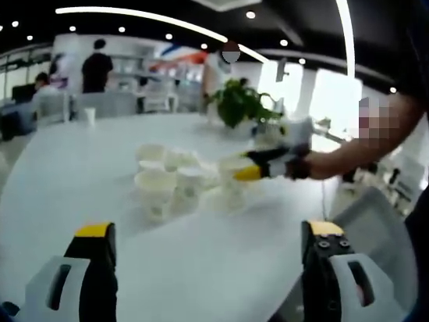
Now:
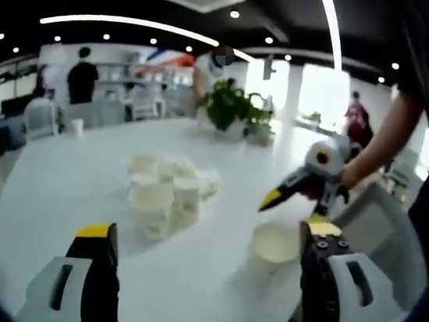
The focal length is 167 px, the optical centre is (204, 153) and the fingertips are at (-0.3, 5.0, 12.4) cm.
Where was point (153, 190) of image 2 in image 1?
[158, 174]
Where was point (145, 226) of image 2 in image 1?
[149, 207]
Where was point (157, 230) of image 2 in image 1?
[160, 212]
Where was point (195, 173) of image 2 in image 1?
[200, 164]
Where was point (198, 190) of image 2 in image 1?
[202, 178]
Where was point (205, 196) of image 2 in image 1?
[208, 186]
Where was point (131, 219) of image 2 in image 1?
[136, 201]
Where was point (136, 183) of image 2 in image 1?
[143, 167]
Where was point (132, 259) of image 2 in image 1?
[134, 238]
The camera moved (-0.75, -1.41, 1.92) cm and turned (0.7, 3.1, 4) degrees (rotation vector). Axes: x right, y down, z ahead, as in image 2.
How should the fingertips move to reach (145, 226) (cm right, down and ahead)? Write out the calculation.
Match in image 1: (149, 207)
Lens distortion: too large to triangulate
Depth ≈ 23.5 cm
Right of the camera ≈ -9.4 cm
Down from the camera ≈ 11.6 cm
From the fingertips = (right, down, depth) - fingertips = (-9.4, 11.6, 23.5) - (-0.3, 5.0, 12.4) = (-9.1, 6.6, 11.1) cm
Would the fingertips close on that exact spot? no
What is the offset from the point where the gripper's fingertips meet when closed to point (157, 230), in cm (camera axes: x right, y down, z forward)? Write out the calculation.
Match in image 1: (160, 212)
Lens distortion: too large to triangulate
Depth ≈ 24.2 cm
Right of the camera ≈ -7.7 cm
Down from the camera ≈ 12.6 cm
From the fingertips = (right, down, depth) - fingertips = (-7.7, 12.6, 24.2) - (-0.3, 5.0, 12.4) = (-7.4, 7.6, 11.8) cm
Would the fingertips close on that exact spot? no
